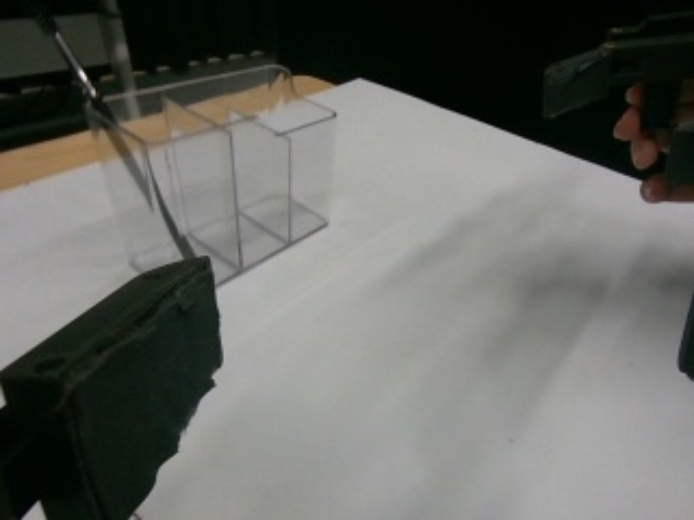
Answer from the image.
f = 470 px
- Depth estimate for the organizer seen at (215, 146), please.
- 23.9 cm
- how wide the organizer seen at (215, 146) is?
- 13.2 cm
